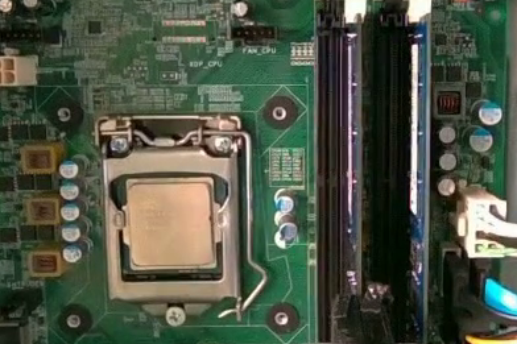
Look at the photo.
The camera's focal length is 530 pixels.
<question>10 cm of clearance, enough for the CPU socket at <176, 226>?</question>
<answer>yes</answer>
